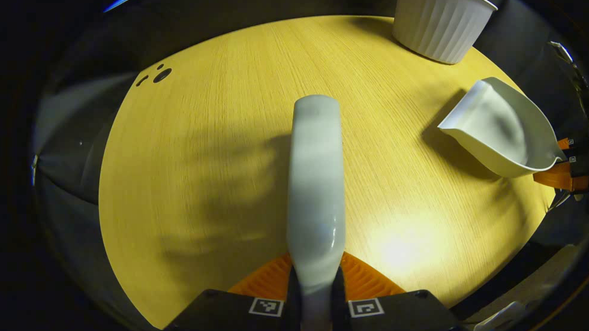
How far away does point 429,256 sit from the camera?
13.1 centimetres

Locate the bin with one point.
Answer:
(440, 14)

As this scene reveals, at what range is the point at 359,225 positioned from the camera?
5.97 inches

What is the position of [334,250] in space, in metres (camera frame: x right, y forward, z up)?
(0.020, 0.091, -0.051)

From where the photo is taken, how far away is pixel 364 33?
0.805 ft

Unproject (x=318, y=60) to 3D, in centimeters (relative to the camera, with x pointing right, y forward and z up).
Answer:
(2.9, 21.8, 15.9)

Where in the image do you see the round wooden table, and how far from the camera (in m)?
(201, 143), 0.193 m

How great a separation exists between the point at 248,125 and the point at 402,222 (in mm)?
187

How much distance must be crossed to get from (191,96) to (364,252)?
287 millimetres

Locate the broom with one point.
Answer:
(315,185)

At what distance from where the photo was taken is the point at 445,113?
0.597 feet

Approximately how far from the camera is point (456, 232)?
0.134 m

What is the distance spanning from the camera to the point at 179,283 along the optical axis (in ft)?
0.464

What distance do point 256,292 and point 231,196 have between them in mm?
103

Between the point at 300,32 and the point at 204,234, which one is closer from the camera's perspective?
the point at 204,234

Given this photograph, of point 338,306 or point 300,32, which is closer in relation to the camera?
point 338,306

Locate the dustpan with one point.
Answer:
(499, 128)

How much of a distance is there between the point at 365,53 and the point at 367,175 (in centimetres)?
20.9

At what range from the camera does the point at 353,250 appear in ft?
0.471

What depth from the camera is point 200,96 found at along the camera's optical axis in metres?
0.215
